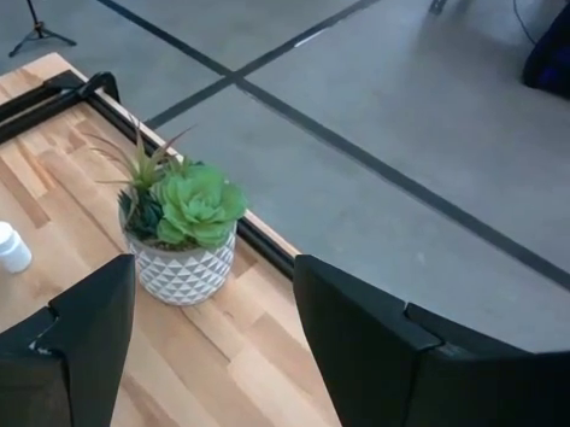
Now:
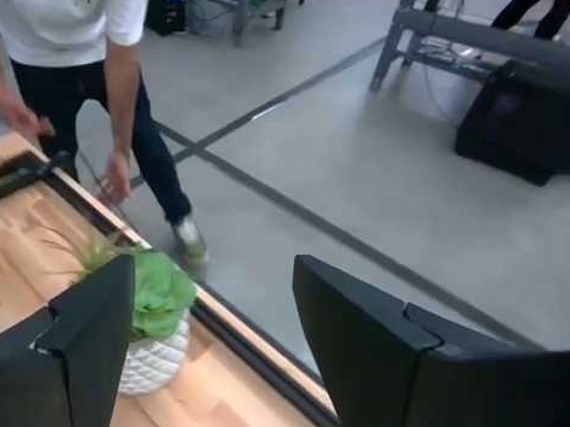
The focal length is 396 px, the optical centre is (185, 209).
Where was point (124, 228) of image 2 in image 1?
[167, 147]
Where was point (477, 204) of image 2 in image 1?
[542, 139]
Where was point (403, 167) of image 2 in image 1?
[459, 98]
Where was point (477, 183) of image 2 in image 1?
[545, 117]
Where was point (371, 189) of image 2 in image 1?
[422, 123]
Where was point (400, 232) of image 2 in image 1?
[450, 168]
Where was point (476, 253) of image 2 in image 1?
[533, 192]
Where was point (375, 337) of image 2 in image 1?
on the gripper
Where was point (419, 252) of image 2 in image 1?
[469, 190]
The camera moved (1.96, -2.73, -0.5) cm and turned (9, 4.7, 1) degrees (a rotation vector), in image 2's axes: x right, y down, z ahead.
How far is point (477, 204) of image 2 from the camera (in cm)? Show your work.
In image 1: (542, 139)
Lens distortion: small
Corrected for the turn = (542, 139) rotated by (-9, -4.7, -1) degrees = (482, 199)
Shift in x = 482 - 477 = 5 px, too small to triangulate
Depth: about 196.0 cm
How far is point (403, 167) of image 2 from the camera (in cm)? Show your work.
In image 1: (459, 98)
Lens distortion: small
Corrected for the turn = (459, 98) rotated by (-9, -4.7, -1) degrees = (405, 163)
Shift in y = 163 - 167 = -4 px, too small to triangulate
Depth: about 217.0 cm
